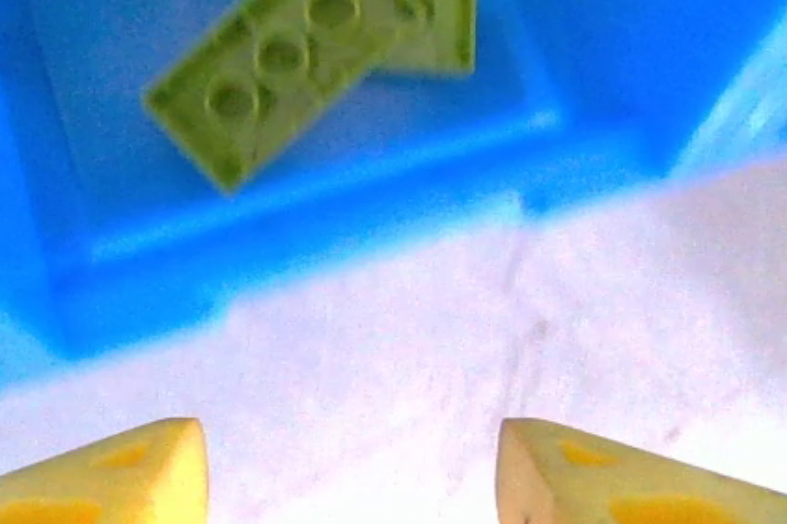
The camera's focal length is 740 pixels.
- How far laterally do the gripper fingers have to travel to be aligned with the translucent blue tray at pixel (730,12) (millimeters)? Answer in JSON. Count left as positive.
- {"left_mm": -65}
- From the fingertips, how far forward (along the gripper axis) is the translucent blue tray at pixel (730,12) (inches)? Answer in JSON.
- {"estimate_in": 2.2}
